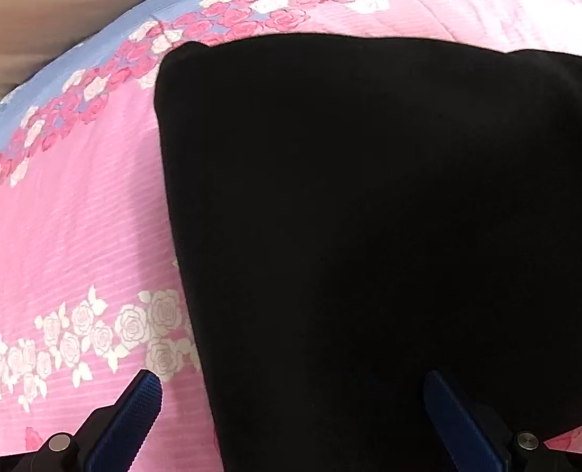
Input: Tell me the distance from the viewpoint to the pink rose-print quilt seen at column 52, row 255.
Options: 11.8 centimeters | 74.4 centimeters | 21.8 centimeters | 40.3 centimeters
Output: 21.8 centimeters
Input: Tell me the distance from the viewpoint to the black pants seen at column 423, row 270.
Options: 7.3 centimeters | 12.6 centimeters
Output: 12.6 centimeters
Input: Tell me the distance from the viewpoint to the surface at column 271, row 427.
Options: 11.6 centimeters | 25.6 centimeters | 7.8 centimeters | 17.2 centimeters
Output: 11.6 centimeters
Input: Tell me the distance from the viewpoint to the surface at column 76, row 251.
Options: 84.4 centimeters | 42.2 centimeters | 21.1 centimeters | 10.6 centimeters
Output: 21.1 centimeters
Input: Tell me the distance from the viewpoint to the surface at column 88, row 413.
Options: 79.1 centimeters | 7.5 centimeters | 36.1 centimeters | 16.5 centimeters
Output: 16.5 centimeters
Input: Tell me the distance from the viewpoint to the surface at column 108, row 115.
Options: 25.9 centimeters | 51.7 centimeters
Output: 25.9 centimeters
